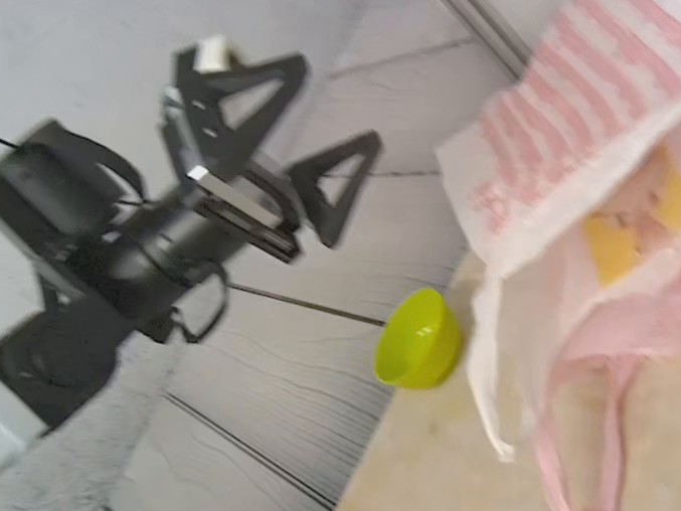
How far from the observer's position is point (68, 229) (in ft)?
1.545

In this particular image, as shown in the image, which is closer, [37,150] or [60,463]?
[37,150]

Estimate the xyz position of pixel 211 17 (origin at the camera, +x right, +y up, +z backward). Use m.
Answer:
(-0.113, 0.205, -0.728)

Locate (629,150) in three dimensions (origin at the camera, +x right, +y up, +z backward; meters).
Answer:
(0.184, 0.062, -0.415)

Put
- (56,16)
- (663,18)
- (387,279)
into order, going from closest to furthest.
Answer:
(663,18) → (56,16) → (387,279)

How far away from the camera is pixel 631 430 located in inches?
18.40

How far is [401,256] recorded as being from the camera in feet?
2.704

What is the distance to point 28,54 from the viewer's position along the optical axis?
670mm

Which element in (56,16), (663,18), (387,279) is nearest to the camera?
(663,18)

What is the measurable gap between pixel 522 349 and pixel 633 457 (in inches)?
4.38

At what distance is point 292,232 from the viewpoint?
50.1cm

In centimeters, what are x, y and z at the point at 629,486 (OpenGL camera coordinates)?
(20.9, -15.6, -44.4)

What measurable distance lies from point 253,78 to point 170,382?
0.400m

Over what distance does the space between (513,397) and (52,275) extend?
1.028 ft

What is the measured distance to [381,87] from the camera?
2.638 ft

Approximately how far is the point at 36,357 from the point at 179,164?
0.140 metres

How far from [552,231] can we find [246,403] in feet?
1.428

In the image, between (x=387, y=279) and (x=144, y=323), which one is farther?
(x=387, y=279)

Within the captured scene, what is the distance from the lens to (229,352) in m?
0.755

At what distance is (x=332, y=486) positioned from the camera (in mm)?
803

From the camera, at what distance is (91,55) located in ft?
2.260

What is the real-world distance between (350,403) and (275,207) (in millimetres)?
388
